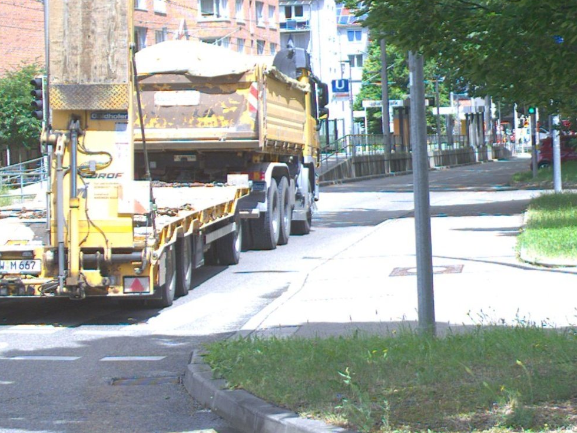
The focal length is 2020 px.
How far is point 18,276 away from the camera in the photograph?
59.4 ft

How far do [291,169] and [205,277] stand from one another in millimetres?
10353

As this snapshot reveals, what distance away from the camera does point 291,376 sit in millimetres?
12622

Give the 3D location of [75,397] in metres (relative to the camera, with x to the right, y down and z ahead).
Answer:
(-1.40, 1.18, 13.36)

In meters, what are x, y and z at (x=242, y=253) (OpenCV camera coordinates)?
(-0.60, 0.48, 26.19)

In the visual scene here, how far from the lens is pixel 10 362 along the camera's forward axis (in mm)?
15762

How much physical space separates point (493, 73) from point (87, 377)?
5.00 meters

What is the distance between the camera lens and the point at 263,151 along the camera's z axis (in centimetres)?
2915

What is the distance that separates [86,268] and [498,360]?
18.1 feet

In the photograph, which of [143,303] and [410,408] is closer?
[410,408]

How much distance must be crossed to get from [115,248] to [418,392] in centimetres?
667

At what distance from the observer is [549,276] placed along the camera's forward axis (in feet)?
68.7

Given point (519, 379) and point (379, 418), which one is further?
point (519, 379)

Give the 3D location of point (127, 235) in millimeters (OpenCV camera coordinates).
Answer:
(-1405, 167, 17706)

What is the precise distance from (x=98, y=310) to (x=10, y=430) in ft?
26.5

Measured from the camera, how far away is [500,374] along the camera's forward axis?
40.1ft

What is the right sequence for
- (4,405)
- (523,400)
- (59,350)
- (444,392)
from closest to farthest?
(523,400) < (444,392) < (4,405) < (59,350)

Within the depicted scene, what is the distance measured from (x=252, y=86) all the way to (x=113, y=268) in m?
11.2

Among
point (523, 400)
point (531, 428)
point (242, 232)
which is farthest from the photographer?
point (242, 232)

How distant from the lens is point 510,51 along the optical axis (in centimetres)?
1031

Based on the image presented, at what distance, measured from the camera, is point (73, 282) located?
58.0 ft

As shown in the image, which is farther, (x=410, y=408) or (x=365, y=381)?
(x=365, y=381)

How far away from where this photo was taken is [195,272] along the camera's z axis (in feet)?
69.2
